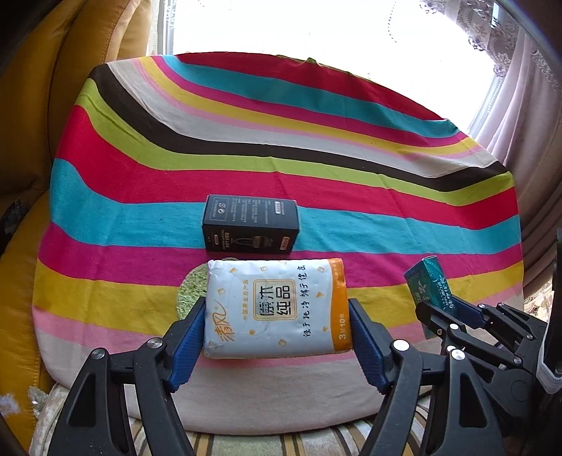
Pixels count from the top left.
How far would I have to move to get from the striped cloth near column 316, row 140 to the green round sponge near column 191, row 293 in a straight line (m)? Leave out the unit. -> 0.355
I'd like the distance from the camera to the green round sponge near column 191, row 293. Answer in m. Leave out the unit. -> 0.157
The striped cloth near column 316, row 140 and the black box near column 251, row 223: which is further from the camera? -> striped cloth
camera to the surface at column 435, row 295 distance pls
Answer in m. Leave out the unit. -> 0.142
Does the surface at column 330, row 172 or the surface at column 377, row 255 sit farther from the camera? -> surface at column 330, row 172
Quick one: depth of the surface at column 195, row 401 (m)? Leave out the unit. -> 0.121
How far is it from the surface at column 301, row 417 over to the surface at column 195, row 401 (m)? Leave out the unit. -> 0.081
